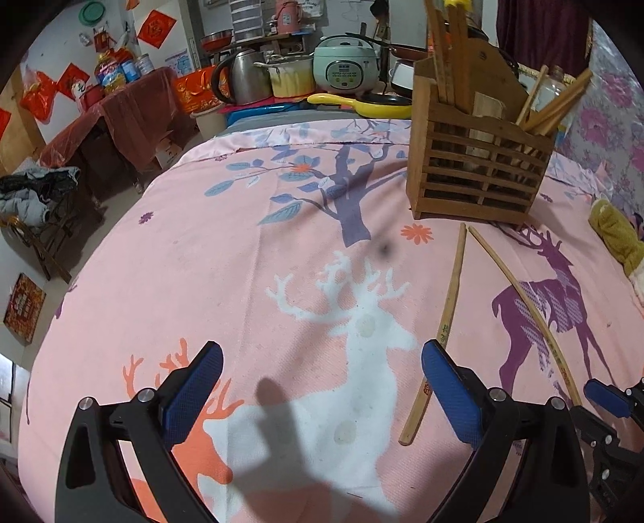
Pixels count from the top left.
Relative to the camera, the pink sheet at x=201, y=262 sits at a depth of 8.0 inches.
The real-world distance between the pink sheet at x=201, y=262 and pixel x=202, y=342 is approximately 3.2 inches.
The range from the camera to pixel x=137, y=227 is 10.1 inches.
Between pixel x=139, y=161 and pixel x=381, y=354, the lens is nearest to pixel x=381, y=354.
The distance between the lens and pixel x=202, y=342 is 6.0 inches.
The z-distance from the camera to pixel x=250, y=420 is 4.8 inches.
